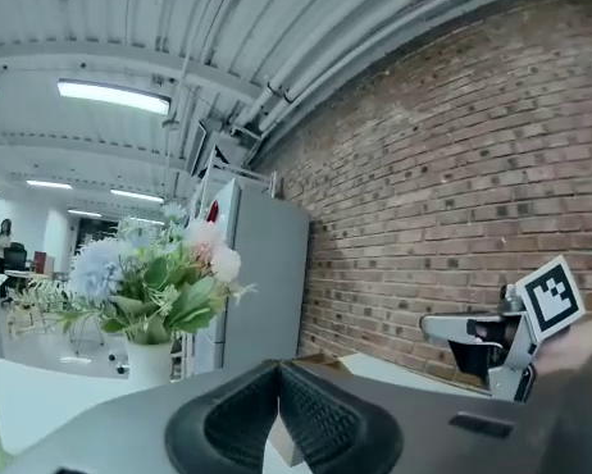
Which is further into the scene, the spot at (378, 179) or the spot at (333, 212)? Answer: the spot at (333, 212)
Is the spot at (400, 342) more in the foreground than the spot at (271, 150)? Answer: yep
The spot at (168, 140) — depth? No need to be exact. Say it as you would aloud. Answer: two hundred fifty-one centimetres
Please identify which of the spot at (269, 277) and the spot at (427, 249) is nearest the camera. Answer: the spot at (427, 249)
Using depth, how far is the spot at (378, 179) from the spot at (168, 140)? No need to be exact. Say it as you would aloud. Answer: three hundred five centimetres
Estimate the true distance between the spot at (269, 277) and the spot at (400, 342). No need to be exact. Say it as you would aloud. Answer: seventy-two centimetres
